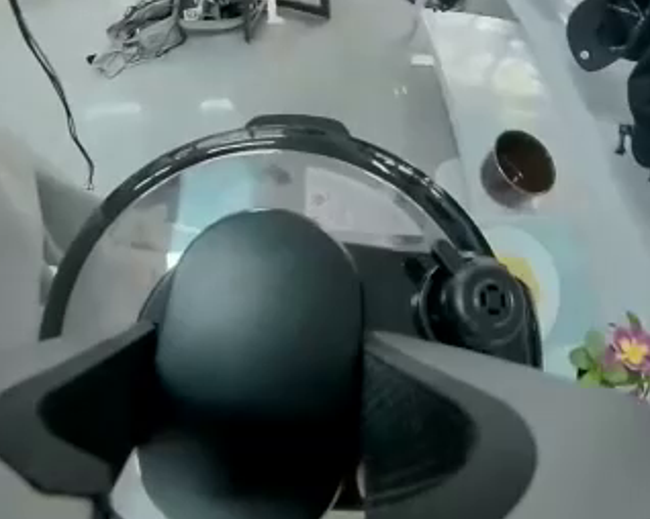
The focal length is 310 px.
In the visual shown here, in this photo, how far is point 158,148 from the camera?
3.538 ft

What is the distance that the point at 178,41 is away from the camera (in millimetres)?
1177

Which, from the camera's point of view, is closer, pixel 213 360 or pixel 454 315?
pixel 213 360

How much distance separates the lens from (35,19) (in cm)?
115.8

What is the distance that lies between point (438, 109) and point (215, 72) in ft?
3.386

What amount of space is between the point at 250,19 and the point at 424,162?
1.050 m

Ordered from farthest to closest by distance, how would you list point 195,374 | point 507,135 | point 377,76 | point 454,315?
point 377,76 → point 507,135 → point 454,315 → point 195,374

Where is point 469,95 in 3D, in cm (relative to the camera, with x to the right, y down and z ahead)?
(57.3, -58.7, 104.3)

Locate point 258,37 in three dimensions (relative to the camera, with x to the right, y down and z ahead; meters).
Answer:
(-0.293, -1.086, 1.240)

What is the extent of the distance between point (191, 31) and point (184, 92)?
434 millimetres

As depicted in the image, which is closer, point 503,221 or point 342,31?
point 503,221

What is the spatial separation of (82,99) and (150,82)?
38.6 cm

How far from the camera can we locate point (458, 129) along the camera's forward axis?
39.85 inches

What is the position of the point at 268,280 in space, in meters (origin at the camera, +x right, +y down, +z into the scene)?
(-0.018, 0.007, 0.100)

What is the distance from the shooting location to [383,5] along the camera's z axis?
1.380 m

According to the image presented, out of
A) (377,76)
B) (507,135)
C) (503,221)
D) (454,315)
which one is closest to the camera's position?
(454,315)

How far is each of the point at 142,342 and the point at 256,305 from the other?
1.60 inches

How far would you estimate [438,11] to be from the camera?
1.135 meters

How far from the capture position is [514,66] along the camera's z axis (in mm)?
1102

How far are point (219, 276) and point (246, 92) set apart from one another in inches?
51.96

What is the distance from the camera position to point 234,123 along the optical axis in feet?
3.711

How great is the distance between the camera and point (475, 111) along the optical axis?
3.373 feet
